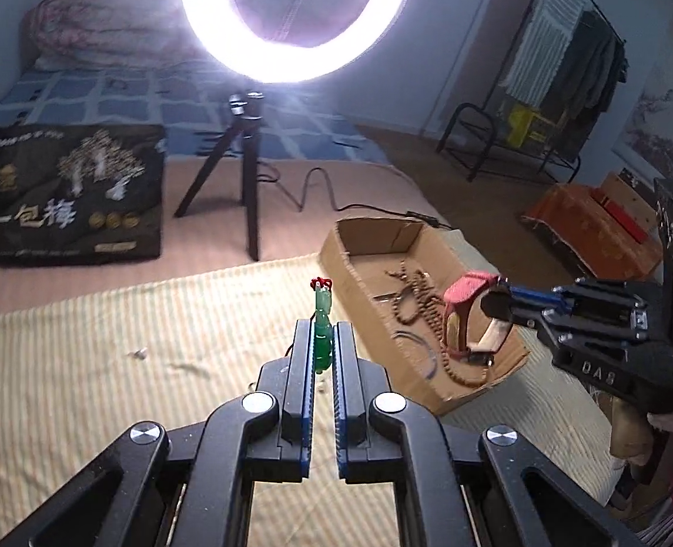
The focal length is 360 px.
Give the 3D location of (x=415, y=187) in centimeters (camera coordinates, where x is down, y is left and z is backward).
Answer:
(-18.8, -17.8, -77.7)

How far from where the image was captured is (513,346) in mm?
407

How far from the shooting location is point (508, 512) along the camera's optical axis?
1.95 inches

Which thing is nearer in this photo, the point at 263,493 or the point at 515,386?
the point at 263,493

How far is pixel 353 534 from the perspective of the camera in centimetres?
24.8

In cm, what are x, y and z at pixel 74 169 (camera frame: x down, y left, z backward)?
(-10.2, 27.3, -29.5)

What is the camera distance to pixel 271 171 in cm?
61.2

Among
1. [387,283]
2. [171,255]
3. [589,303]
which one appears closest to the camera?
[589,303]

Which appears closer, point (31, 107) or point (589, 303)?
point (589, 303)

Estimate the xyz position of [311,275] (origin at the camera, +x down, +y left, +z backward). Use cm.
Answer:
(0.3, 3.2, -45.7)

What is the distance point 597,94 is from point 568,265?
1.245 meters

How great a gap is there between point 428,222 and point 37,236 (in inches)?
24.59

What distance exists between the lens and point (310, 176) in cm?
64.5

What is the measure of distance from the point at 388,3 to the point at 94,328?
47.7cm

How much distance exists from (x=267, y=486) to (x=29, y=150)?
1.285 ft

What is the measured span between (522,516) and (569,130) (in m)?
2.779

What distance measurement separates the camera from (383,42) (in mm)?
1635

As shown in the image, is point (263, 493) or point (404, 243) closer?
point (263, 493)

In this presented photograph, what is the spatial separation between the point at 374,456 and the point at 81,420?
284 mm

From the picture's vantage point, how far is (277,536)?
0.753ft

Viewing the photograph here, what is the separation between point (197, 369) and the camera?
0.314 metres

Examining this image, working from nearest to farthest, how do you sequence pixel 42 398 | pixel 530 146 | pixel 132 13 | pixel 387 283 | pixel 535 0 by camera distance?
pixel 42 398 < pixel 387 283 < pixel 132 13 < pixel 535 0 < pixel 530 146

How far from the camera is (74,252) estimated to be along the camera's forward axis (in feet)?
1.072
